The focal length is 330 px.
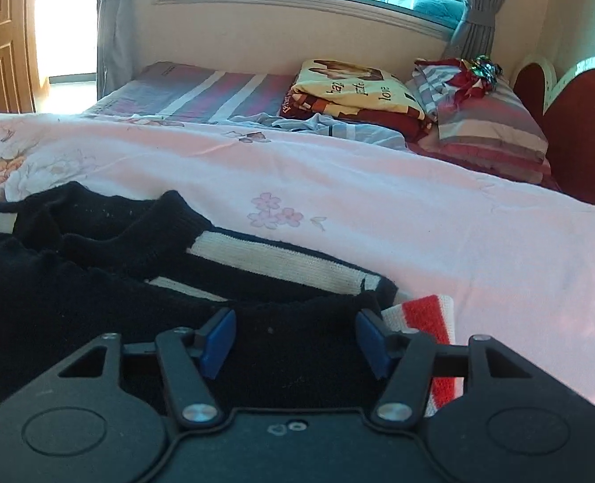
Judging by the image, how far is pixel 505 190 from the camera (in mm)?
316

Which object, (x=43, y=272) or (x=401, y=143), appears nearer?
(x=43, y=272)

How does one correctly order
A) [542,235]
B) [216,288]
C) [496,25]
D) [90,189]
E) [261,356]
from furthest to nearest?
[496,25] → [542,235] → [90,189] → [216,288] → [261,356]

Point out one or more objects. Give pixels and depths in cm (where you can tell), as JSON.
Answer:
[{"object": "red heart-shaped headboard", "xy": [591, 126]}, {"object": "bedspread", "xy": [396, 215], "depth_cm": 25.1}]

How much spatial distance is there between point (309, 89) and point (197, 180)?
0.909 metres

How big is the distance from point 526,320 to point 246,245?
0.196 m

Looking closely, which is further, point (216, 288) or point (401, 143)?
point (401, 143)

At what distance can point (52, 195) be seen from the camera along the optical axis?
204 mm

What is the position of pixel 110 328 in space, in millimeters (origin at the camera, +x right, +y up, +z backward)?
(-88, -41, -134)

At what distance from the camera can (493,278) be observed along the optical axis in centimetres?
21.2

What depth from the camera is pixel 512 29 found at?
3.888ft

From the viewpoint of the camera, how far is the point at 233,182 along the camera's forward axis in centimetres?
25.5

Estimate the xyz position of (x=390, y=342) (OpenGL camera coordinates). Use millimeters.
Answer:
(29, -32, -98)

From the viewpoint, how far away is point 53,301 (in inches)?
5.36

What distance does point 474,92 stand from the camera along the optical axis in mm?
930

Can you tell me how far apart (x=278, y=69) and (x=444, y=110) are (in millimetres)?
917

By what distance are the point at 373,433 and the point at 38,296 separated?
0.174 meters

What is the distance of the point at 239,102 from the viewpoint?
45.98 inches
